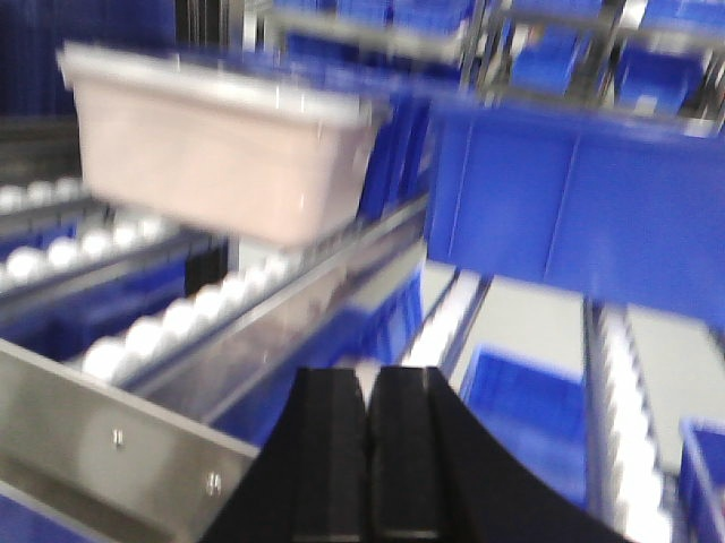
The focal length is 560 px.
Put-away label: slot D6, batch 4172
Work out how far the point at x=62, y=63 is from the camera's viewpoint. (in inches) 21.5 inches
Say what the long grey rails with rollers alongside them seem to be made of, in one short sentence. The grey rails seem to be made of metal.
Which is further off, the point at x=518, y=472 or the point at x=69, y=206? the point at x=69, y=206
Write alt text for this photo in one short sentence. A pale pink bin with a whitish rim sits on a roller rack, with blue bins nearby and a dark gripper in front.
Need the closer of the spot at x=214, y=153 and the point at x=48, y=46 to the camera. the spot at x=214, y=153
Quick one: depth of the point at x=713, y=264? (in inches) 20.5 inches
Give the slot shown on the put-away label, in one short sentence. The slot on the label is D6.
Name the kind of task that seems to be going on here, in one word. Picking
